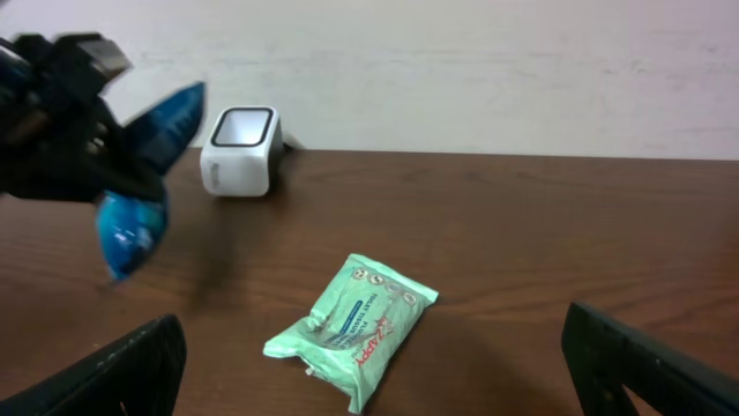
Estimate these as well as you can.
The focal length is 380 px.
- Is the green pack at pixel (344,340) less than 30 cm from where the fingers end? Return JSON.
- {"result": true}
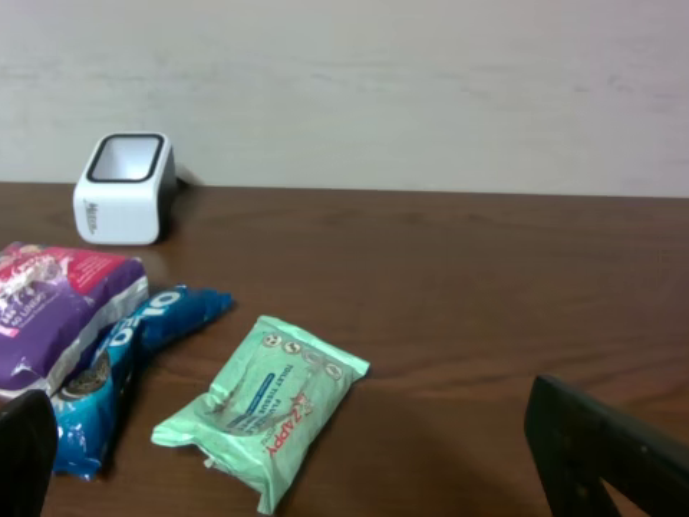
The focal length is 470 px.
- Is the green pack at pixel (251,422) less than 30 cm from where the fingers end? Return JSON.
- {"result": true}
